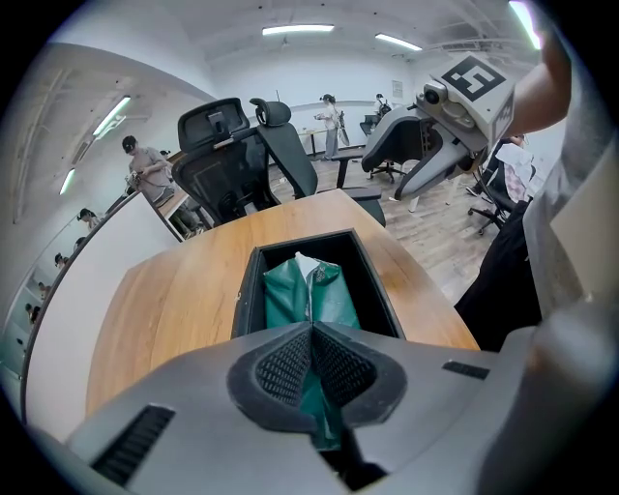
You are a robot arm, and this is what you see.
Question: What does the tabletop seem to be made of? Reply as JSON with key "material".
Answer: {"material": "wood"}

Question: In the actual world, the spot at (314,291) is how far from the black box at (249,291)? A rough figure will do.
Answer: 66 mm

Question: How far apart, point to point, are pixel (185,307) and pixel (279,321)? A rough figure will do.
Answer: 265 mm

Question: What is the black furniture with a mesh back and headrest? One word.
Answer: Chair

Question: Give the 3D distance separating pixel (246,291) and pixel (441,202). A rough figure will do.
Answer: 2385 mm

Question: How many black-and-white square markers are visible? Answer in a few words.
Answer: Just one

